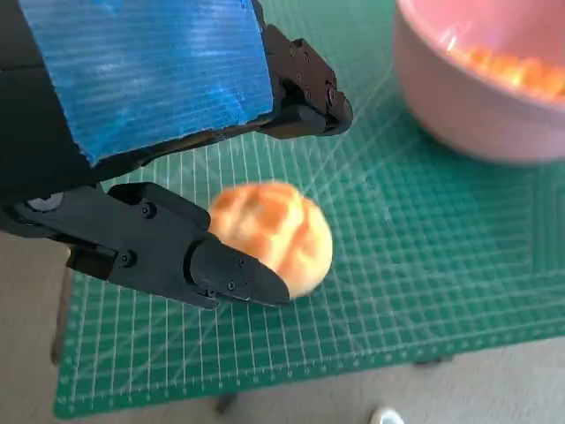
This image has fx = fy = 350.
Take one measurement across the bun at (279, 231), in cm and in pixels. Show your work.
Actual size ≈ 7.5 cm
Endpoints: (225, 188), (328, 270)
Size in the image = √((328 - 225)² + (270 - 188)²) = 132 px
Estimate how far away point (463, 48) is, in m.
0.309
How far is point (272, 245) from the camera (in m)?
0.174
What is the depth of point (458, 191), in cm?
26.4
